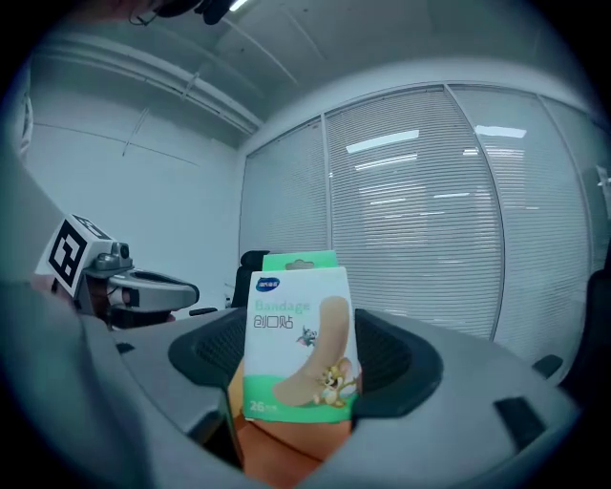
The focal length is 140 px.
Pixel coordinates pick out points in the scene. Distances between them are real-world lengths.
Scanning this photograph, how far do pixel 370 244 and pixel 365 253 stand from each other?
65 millimetres

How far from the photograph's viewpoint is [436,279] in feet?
2.079

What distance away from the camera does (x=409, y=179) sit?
0.742 m

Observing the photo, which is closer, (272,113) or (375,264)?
(375,264)

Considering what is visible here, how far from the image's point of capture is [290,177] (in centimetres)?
125.3

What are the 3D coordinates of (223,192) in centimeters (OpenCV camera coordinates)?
(-106.0, -63.7, 166.9)

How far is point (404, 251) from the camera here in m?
0.747

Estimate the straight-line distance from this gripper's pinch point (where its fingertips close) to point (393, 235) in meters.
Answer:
0.867

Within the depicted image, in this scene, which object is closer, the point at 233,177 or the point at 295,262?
the point at 295,262

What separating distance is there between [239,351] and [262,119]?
2386 millimetres

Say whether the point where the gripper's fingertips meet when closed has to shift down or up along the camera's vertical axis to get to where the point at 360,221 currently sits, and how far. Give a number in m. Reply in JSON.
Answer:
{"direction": "up", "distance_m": 0.187}

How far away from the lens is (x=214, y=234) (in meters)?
1.559

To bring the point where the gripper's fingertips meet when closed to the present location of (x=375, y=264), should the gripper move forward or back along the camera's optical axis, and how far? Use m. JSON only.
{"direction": "forward", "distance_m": 0.726}

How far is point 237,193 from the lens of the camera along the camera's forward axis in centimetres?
166.9

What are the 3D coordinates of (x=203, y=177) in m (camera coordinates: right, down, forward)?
(-1.227, -0.776, 1.441)

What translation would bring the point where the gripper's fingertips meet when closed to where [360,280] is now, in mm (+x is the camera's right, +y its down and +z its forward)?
(354, 194, 767)

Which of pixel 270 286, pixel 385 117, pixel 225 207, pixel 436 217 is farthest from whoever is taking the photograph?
pixel 225 207

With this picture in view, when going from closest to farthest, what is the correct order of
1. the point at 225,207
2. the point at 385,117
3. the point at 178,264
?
the point at 385,117, the point at 178,264, the point at 225,207

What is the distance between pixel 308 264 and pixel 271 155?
1678mm

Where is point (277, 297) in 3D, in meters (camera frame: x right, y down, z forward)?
(-0.018, 0.035, 0.085)

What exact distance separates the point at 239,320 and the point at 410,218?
3.112 feet

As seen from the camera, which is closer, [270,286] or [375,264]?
[270,286]

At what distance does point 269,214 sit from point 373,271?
3.374 feet

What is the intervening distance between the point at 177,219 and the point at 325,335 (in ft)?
5.883

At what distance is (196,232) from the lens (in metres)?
1.383

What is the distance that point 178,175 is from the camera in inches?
46.72

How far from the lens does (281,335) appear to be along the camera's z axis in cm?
7.2
